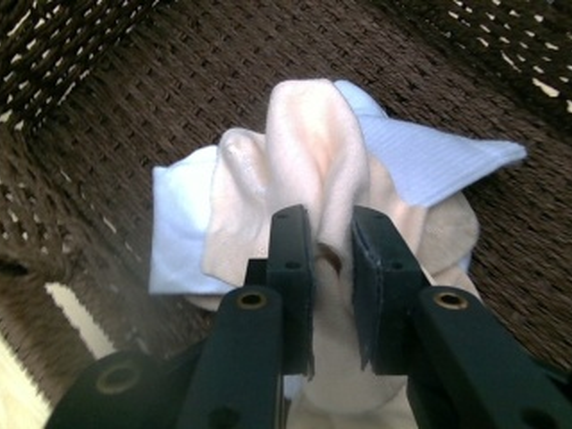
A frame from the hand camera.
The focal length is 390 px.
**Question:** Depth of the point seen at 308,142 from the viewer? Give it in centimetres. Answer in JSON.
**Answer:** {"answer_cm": 13.9}

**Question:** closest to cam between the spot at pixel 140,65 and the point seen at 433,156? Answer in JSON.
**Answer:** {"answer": "point seen at 433,156"}

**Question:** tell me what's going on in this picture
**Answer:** a black two-fingered gripper is holding a pale pinkish fabric item, with light blue and cream fabric bunched around it against a brown woven background.

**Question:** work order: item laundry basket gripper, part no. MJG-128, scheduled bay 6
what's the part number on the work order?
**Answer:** the part number is MJG-128.

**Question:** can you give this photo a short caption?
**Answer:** a robot gripper pinching a pale piece of fabric from a small pile in a woven basket.

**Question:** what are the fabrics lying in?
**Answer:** they're lying in a dark brown woven basket.

